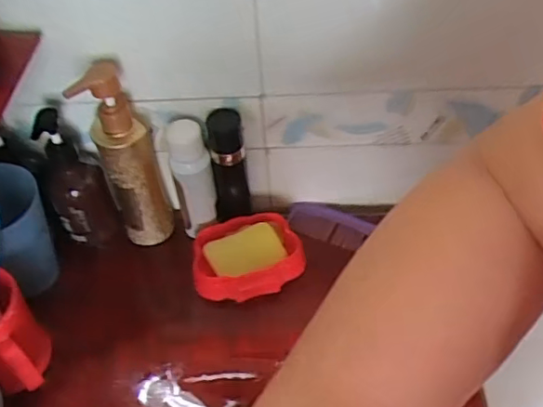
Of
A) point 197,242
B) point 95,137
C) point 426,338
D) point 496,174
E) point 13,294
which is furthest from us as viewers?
point 197,242

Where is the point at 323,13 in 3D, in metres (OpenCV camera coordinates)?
(0.046, -0.169, 0.509)

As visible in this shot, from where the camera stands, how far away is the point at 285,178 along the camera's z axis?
26.03 inches

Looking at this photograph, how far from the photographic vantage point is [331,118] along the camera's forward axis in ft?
1.938

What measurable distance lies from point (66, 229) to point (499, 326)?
0.487 meters

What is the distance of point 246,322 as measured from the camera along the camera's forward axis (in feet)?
2.037

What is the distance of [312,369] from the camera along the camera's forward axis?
10.78 inches

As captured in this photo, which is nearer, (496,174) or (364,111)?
(496,174)

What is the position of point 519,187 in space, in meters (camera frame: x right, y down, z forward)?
(0.125, -0.008, 0.289)

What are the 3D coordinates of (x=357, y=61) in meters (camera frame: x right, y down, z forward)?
(0.080, -0.132, 0.532)

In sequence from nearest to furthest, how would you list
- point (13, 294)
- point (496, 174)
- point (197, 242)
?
point (496, 174), point (13, 294), point (197, 242)

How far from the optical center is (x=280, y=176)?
0.658 m

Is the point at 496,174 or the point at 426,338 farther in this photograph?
the point at 496,174

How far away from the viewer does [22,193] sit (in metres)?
0.547

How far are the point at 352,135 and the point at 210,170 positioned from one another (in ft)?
0.509

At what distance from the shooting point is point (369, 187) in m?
0.668

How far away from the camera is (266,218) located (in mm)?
646

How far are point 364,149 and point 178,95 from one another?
20.7 centimetres

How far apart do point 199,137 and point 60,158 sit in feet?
0.469

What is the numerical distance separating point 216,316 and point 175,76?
259 millimetres

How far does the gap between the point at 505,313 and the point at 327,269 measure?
13.96 inches

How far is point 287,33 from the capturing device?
535 millimetres
